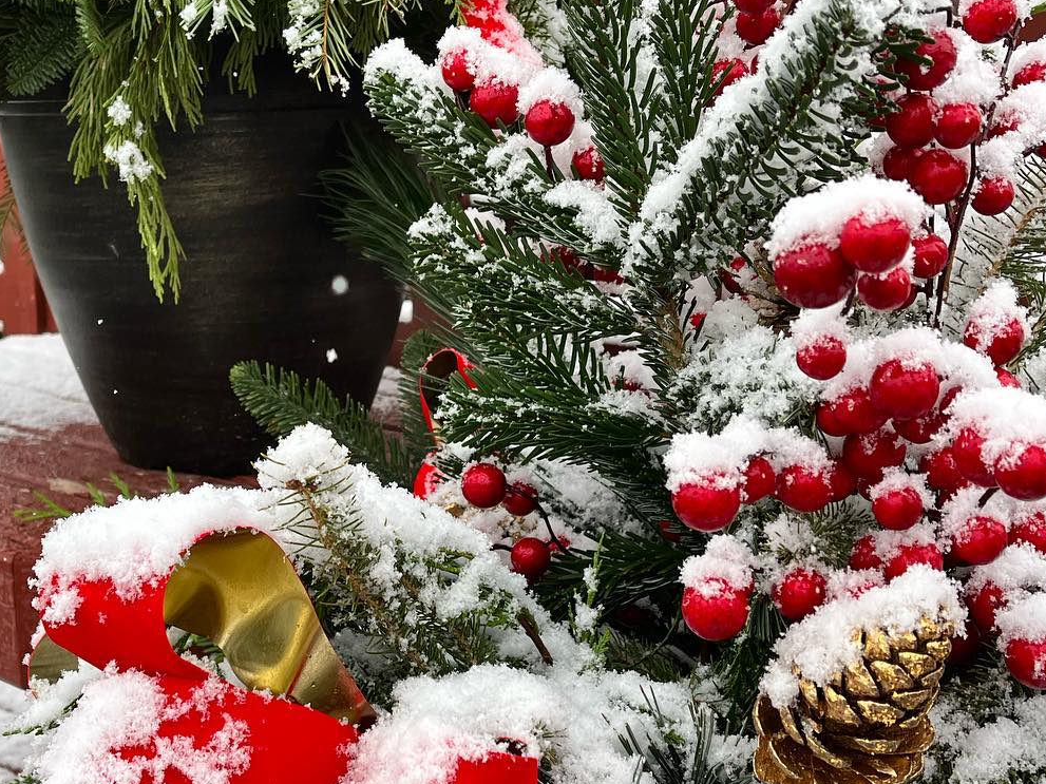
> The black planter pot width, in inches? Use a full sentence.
The true width of the black planter pot is 10.8 inches.
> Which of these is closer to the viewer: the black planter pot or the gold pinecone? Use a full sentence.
Comparing the black planter pot and the gold pinecone, the smaller distance from the camera belongs to the gold pinecone.
